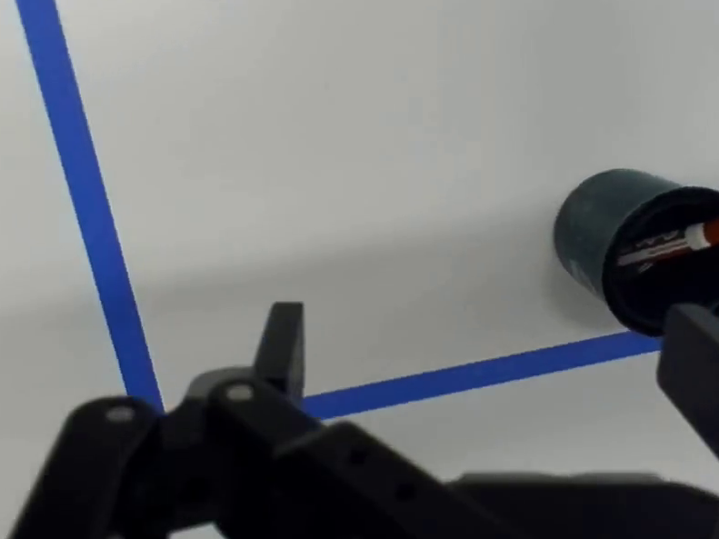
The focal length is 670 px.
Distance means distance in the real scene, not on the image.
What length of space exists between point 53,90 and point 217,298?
17.9 centimetres

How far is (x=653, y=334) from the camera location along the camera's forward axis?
43.9 cm

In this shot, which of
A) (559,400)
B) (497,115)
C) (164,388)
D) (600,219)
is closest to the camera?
(600,219)

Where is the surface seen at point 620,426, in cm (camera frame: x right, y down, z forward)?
(22.3, 13.5, 57.7)

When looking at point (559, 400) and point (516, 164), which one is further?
point (559, 400)

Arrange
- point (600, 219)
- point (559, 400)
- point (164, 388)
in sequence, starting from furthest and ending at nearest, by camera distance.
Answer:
point (559, 400) → point (164, 388) → point (600, 219)

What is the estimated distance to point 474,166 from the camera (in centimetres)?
48.5

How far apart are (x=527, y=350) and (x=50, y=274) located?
366 mm

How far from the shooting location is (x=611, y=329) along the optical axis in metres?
0.543

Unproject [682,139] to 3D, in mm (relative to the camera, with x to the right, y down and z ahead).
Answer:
(242, -98, 500)

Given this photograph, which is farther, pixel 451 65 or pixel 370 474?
pixel 451 65

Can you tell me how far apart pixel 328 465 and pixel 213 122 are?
395 mm

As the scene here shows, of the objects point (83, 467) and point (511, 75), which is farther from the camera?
point (511, 75)

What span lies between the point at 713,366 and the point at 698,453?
53.1cm

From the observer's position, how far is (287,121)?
18.00 inches

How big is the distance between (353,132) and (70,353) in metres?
0.263

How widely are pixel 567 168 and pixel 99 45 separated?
337mm

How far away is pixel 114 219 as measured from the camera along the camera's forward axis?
464mm

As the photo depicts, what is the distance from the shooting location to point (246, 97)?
17.67 inches

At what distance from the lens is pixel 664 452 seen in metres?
0.592

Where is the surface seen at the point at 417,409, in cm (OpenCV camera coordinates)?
(4.7, 11.4, 54.5)

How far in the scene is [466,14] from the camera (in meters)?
0.450

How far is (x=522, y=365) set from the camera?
544 millimetres
